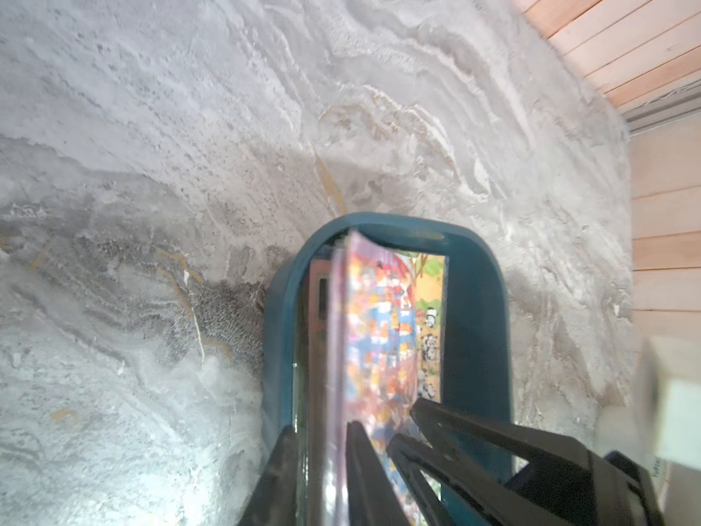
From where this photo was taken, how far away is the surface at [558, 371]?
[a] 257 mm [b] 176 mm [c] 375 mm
c
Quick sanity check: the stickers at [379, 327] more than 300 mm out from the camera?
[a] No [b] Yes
a
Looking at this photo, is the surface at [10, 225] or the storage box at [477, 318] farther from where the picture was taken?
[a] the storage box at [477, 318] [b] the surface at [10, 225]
a
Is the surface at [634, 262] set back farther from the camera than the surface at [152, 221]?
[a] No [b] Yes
b
